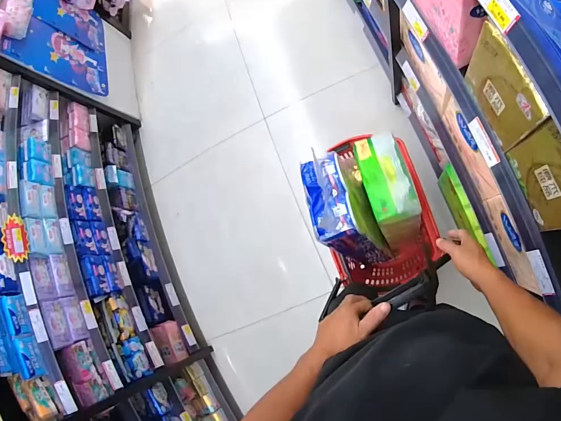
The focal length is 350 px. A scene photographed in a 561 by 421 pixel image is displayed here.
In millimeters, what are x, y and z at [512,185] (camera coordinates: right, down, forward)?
(401, -46, 516)

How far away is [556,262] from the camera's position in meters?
0.679

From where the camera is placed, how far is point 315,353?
1.626 feet

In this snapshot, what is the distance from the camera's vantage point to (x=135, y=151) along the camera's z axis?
1727 mm

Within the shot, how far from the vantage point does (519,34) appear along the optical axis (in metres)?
0.278

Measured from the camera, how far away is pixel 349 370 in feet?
1.202

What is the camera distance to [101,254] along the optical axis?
1.205 metres

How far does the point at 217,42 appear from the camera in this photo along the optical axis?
161.3 cm

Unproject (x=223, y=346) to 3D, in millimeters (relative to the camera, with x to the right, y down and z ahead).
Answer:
(-332, 703, 1751)

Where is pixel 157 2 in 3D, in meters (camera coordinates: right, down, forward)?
(-0.889, -1.296, 1.887)

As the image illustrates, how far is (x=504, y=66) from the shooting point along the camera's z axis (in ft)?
1.190

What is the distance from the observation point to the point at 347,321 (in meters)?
0.508
